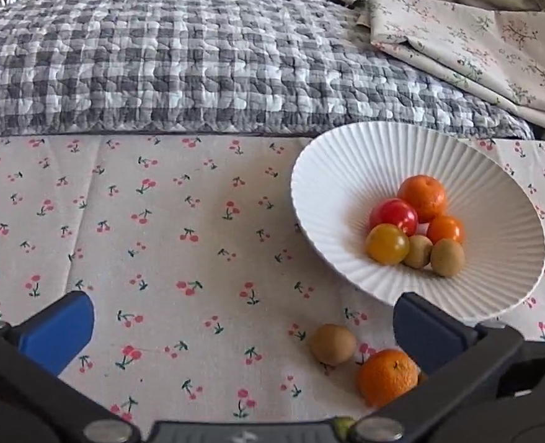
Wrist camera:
Prompt: Quick one: the surface at (248, 249) nearer the lens than the surface at (301, 17)?
Response: yes

Prompt: How far are the surface at (27, 281) and the surface at (118, 53) from each other? No need to be exact. Spell it out.
Response: twenty-five centimetres

Prompt: Please estimate how far the surface at (301, 17) lies from the surface at (356, 30). No need to be exact. Spell it out.
Response: seven centimetres

Prompt: Tell me the distance from the viewpoint to the surface at (44, 5). No need to be exact. Spell it out.
Response: forty-nine centimetres

